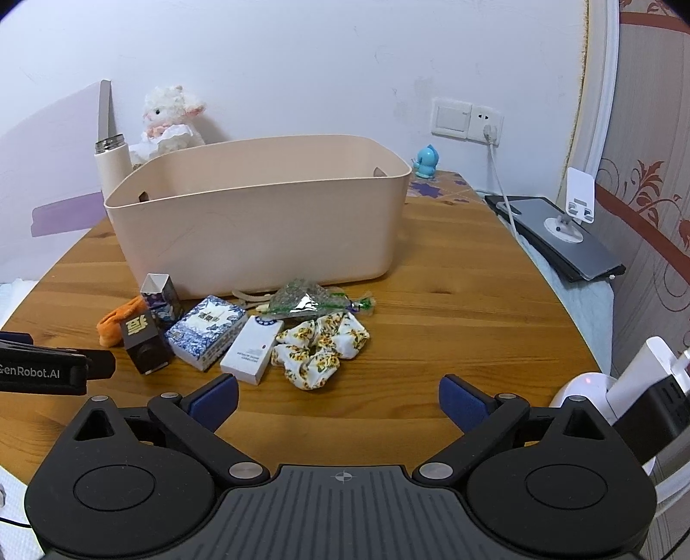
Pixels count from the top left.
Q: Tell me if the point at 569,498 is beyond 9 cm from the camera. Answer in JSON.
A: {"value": false}
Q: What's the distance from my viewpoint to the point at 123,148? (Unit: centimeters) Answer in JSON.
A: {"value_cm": 38.6}
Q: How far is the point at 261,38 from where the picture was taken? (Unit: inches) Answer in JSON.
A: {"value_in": 19.2}
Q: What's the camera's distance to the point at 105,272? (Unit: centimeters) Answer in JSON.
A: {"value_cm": 33.9}
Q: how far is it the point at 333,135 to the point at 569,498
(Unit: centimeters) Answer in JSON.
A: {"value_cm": 44.3}
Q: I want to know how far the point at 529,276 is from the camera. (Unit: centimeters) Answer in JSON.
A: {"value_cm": 35.9}
